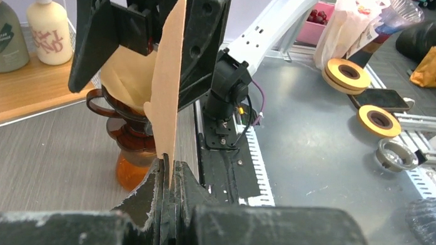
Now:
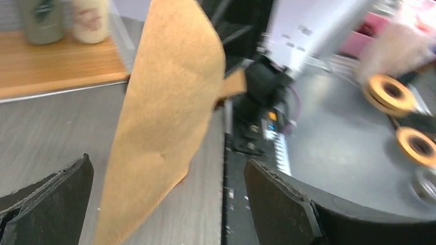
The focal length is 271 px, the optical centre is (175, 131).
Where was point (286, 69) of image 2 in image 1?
[244, 64]
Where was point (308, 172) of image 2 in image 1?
[280, 159]
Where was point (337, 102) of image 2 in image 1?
[302, 90]
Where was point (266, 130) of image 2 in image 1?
[237, 125]
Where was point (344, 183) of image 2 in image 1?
[315, 164]
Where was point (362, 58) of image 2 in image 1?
[319, 45]
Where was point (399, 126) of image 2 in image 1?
[359, 104]
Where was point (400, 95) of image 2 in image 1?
[355, 74]
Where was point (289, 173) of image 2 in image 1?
[262, 162]
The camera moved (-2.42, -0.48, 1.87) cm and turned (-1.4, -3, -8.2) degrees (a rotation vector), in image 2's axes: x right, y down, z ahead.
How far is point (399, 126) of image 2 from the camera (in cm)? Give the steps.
Same point in image 1: (359, 104)
Lens distortion: small
Corrected for the turn = (359, 104) rotated by (1.4, 3, 8.2) degrees = (383, 125)
Parallax in x = 383 - 399 = -16 px
Pixels from centre = 383 - 175 = 208 px
Depth = (focal length * move right - pixels from centre * move ahead) / parallax = (271 * (-2.42) - 208 * 1.87) / (-16) = (-655.82 - 388.96) / (-16) = -1044.78 / (-16) = 65.3 cm
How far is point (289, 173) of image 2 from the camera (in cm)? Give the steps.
Same point in image 1: (262, 162)
Lens distortion: small
Corrected for the turn = (262, 162) rotated by (1.4, 3, 8.2) degrees = (273, 169)
Parallax in x = 273 - 289 = -16 px
Pixels from centre = 273 - 175 = 98 px
Depth = (focal length * move right - pixels from centre * move ahead) / parallax = (271 * (-2.42) - 98 * 1.87) / (-16) = (-655.82 - 183.26) / (-16) = -839.08 / (-16) = 52.4 cm
